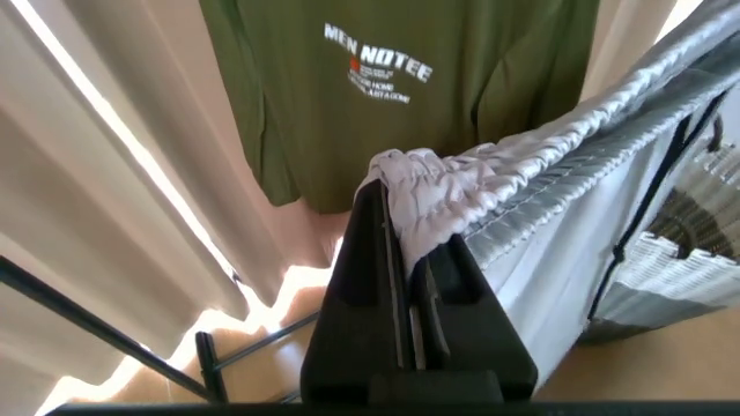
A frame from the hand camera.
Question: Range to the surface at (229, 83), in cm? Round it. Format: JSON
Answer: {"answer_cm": 57}

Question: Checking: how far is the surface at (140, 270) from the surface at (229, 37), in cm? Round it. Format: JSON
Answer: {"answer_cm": 55}

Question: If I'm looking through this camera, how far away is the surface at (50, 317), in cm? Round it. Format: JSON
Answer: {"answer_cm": 74}

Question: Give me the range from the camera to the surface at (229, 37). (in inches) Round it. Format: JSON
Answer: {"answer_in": 20}

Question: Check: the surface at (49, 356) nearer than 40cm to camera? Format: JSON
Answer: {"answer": false}

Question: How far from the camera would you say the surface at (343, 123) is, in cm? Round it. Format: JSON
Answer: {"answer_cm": 55}

